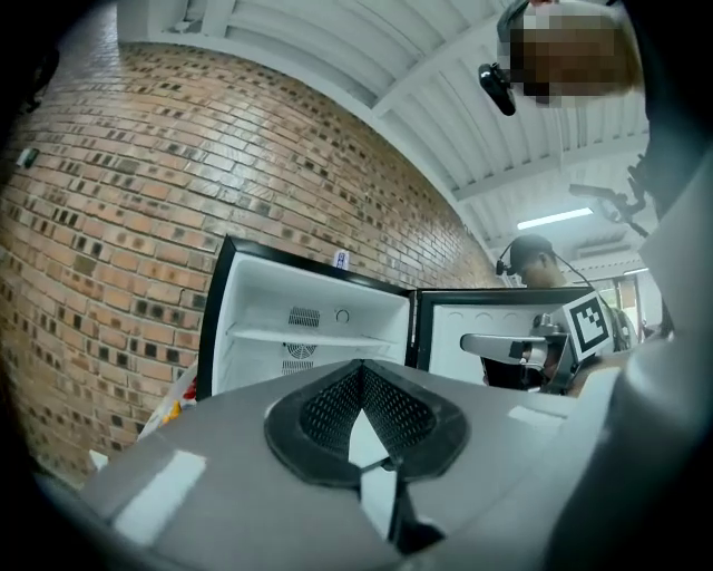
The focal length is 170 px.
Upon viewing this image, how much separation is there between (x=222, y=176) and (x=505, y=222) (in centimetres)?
359.3

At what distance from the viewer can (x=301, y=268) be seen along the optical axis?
267 mm

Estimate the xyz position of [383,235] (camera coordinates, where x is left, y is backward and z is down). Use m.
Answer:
(-0.140, -0.915, -0.254)

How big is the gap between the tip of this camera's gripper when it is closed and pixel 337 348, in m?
0.422

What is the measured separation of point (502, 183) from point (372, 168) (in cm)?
179.3

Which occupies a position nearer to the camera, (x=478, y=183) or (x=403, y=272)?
(x=403, y=272)

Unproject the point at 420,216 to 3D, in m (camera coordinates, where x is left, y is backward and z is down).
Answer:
(-0.470, -1.192, -0.490)

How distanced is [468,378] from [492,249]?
3968 millimetres

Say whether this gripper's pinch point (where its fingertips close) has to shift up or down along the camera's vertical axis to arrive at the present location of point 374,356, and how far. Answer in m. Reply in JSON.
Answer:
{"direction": "down", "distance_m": 0.155}

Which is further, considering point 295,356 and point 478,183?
point 478,183

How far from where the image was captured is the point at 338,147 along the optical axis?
2.544 ft

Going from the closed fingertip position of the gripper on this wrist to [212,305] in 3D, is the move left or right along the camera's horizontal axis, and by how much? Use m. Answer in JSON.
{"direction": "left", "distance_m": 0.206}

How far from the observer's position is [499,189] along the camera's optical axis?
1.542m

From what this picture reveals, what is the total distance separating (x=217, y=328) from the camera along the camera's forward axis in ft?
0.607

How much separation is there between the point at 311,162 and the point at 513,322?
0.929m

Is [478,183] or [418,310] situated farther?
[478,183]

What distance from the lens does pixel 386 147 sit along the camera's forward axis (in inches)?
41.12

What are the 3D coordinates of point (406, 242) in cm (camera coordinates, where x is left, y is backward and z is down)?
(-30.2, -103.7, -24.7)

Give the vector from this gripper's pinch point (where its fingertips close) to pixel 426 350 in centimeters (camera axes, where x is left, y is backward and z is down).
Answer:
(-13.8, -22.6, 9.8)

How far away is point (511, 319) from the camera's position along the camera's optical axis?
27.3 centimetres

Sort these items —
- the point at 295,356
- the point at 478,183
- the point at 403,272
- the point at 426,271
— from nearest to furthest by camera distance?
the point at 295,356 → the point at 403,272 → the point at 426,271 → the point at 478,183

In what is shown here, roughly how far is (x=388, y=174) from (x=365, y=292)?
1.007 meters

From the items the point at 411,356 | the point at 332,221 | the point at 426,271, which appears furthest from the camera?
the point at 426,271

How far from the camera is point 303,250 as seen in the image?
0.627 m

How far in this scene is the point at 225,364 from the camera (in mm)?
214

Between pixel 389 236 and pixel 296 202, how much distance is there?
1.764 feet

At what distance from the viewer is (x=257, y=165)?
52.7cm
